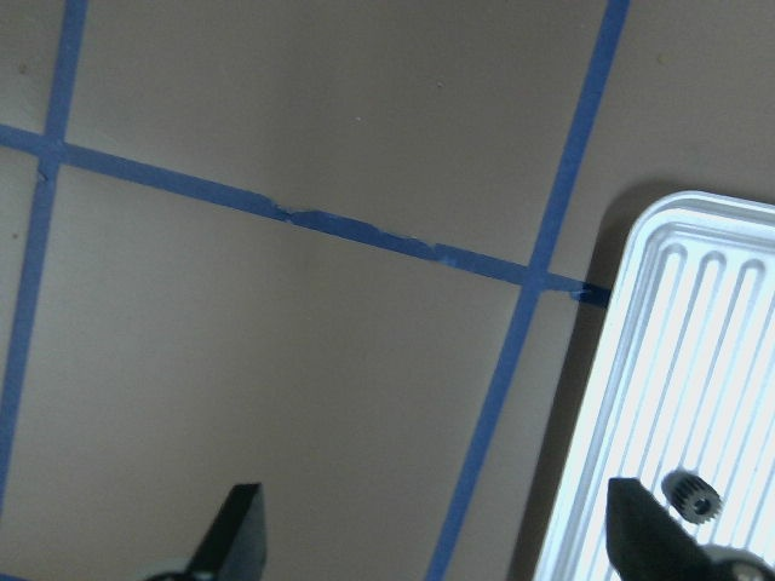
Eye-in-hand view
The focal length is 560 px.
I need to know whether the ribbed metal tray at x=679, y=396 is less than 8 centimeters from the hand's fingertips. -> nope
